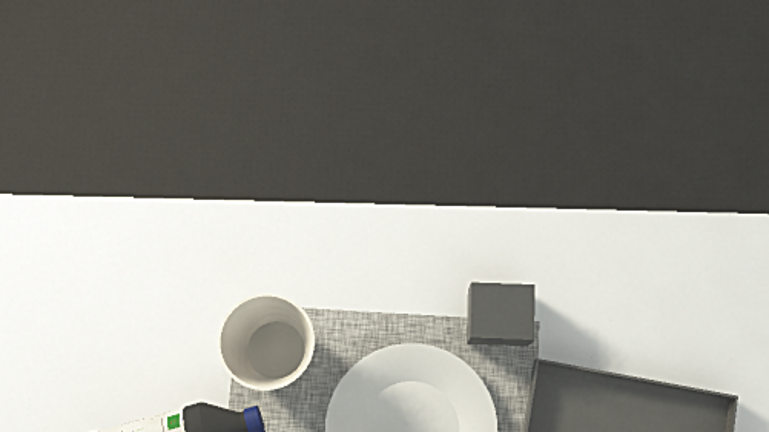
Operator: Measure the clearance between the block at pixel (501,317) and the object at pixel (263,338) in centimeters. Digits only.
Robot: 15.2
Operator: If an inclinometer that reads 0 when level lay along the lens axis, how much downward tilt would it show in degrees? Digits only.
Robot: 77
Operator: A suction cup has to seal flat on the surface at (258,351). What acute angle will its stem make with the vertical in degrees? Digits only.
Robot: 0
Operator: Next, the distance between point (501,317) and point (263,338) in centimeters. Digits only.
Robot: 24.3
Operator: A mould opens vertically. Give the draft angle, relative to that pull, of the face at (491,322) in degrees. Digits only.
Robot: 90
